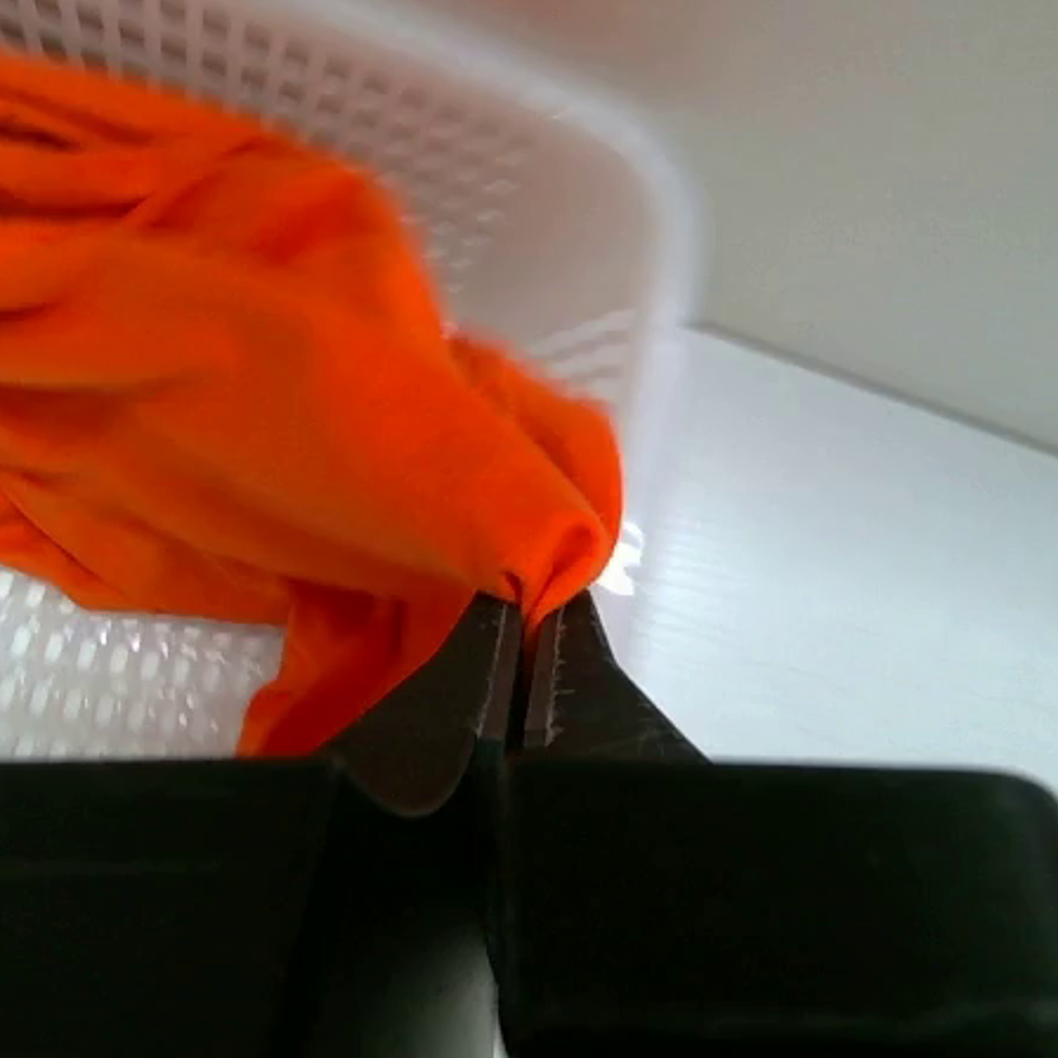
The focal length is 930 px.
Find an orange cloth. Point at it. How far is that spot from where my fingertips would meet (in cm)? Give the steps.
Where the fingertips would meet: at (539, 604), depth ≈ 14.9 cm
Orange cloth: at (147, 445), depth ≈ 22.1 cm
Forward = object depth − fingertip depth = 22.1 − 14.9 = 7.2 cm
Right of the fingertips ≈ -9.6 cm
Down from the fingertips ≈ -3.0 cm
Straight-line distance = √(forward² + right² + down²) = √(7.2² + (-9.6)² + (-3.0)²) = 12.4 cm
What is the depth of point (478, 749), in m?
0.081
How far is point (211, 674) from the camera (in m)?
0.287
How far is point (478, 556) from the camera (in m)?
0.137
